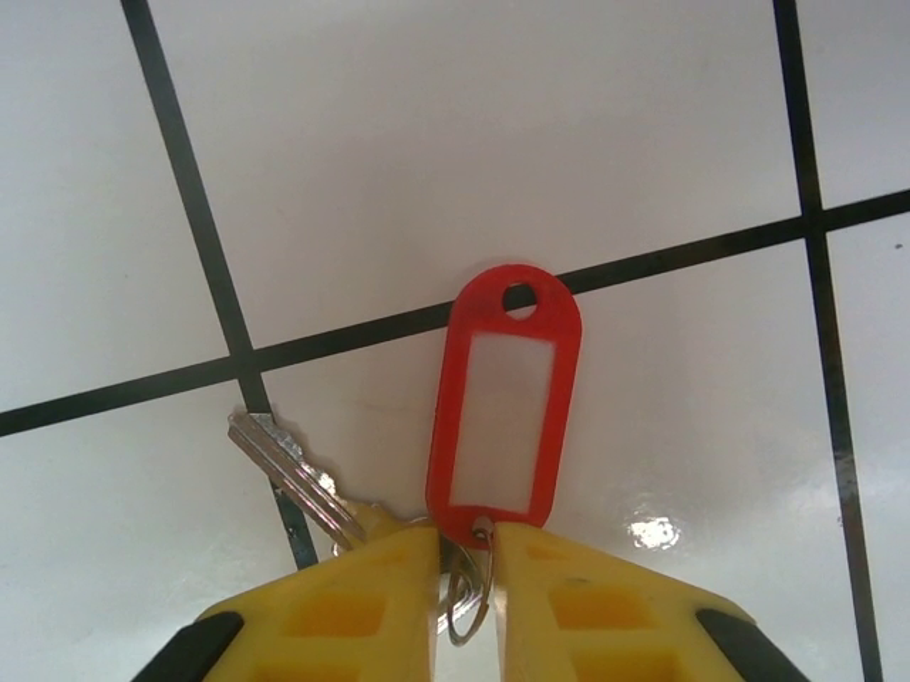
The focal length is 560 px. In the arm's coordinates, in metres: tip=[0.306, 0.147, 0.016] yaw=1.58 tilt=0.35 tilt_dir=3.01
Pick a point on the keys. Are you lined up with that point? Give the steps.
Keys: pixel (306, 490)
Spot straight below the gripper: (464, 536)
Gap right in the image ≈ -0.028 m
Gap up in the image ≈ 0.010 m
Image right, in the arm's axes = (cos(yaw), sin(yaw)) = (cos(1.58), sin(1.58)) = (-0.009, 1.000)
Image up, in the arm's axes = (-sin(yaw), cos(yaw)) = (-1.000, -0.009)
Move = gap right × image right + gap up × image up = -0.028 × (-0.009, 1.000) + 0.010 × (-1.000, -0.009) = (-0.010, -0.028) m
New position = tip + move = (0.306, 0.147) + (-0.010, -0.028) = (0.296, 0.119) m
Length of the move = √((-0.010)² + (-0.028)²) = 0.030 m
Lined up (within 0.02 m)? 0.030 ≥ 0.02, so no
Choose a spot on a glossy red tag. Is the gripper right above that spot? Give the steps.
Glossy red tag: pixel (501, 412)
Spot straight below the gripper: (464, 536)
Gap right in the image ≈ 0.006 m
Gap up in the image ≈ 0.023 m
Image right, in the arm's axes = (cos(yaw), sin(yaw)) = (cos(1.58), sin(1.58)) = (-0.009, 1.000)
Image up, in the arm's axes = (-sin(yaw), cos(yaw)) = (-1.000, -0.009)
Move = gap right × image right + gap up × image up = 0.006 × (-0.009, 1.000) + 0.023 × (-1.000, -0.009) = (-0.023, 0.006) m
New position = tip + move = (0.306, 0.147) + (-0.023, 0.006) = (0.283, 0.153) m
Length of the move = √((-0.023)² + 0.006²) = 0.024 m
Lined up (within 0.02 m)? 0.024 ≥ 0.02, so no
